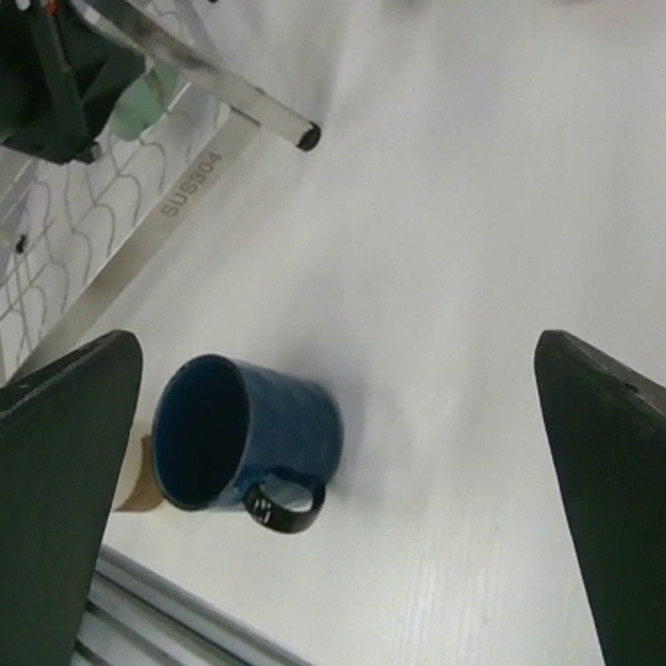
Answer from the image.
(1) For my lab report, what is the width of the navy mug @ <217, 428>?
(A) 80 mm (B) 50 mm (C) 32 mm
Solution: A
